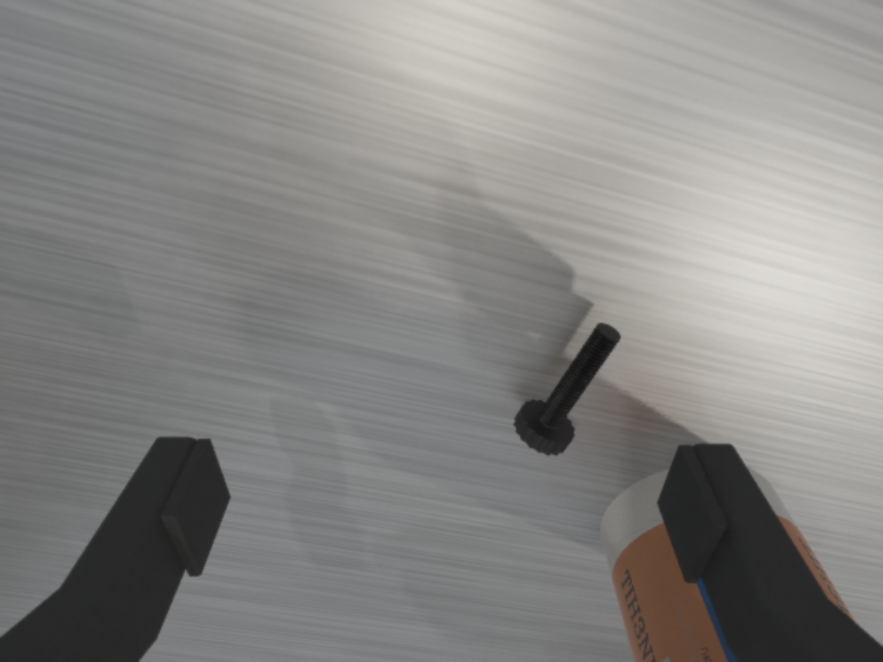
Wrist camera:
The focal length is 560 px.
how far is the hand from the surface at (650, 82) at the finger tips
8.0 centimetres

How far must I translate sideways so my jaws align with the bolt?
Right: 2.5 centimetres

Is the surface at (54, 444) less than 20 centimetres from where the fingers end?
Yes

